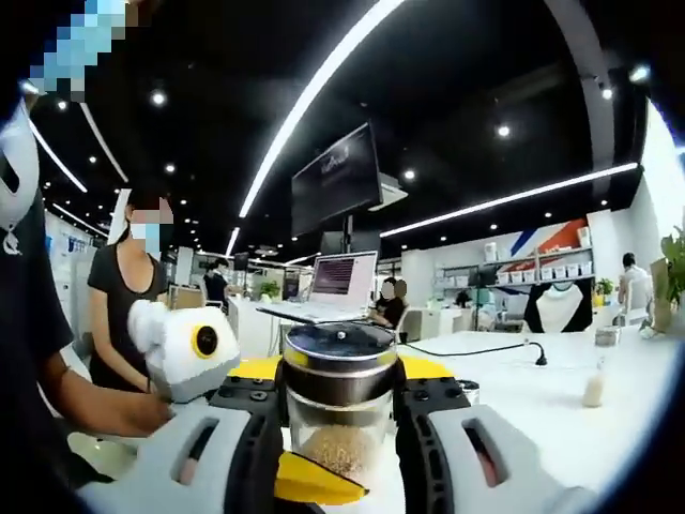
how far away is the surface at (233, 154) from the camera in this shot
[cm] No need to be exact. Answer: The camera is 297cm from the surface at (233, 154).
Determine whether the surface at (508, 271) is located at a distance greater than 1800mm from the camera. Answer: Yep
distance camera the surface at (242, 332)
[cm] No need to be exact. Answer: 182cm from the camera.
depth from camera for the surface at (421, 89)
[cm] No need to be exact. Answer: Somewhere near 180cm.
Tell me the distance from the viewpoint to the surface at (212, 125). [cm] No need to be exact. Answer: Approximately 231cm.
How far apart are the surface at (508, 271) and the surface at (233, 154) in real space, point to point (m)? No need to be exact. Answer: About 5.84m, straight-line.
